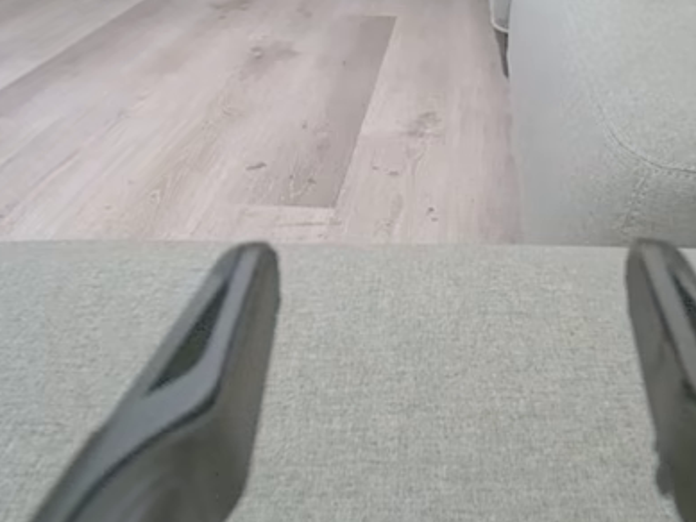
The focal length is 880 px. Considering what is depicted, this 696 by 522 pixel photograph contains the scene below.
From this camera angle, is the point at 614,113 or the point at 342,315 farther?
the point at 614,113

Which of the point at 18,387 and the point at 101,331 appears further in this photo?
the point at 101,331

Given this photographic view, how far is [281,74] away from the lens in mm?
1872

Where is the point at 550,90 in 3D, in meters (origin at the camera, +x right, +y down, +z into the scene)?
(0.214, -0.182, 0.901)

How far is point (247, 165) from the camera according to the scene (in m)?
1.433

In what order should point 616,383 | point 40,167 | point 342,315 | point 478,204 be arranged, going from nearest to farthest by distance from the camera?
1. point 616,383
2. point 342,315
3. point 478,204
4. point 40,167

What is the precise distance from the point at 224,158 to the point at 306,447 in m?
1.215

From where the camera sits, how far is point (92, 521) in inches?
2.82

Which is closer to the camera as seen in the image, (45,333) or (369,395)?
(369,395)

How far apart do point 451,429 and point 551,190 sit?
513 mm

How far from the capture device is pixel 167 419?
0.081 metres

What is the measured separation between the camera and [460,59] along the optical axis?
197.9 cm

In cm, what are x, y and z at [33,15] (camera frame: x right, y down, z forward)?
(-80.8, -63.9, 230.5)

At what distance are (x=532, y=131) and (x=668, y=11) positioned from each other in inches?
7.66

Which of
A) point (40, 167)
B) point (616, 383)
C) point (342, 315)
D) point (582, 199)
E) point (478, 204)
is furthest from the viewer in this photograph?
point (40, 167)

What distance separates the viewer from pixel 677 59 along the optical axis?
74.1 centimetres

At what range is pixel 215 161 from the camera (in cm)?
144.7

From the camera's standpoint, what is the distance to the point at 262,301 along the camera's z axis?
10.0 cm

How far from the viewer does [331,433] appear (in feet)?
0.943

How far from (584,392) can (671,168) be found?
1.179ft

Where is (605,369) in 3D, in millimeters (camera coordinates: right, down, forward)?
(93, 39, 311)

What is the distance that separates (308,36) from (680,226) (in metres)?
1.667

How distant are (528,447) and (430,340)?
0.234 ft
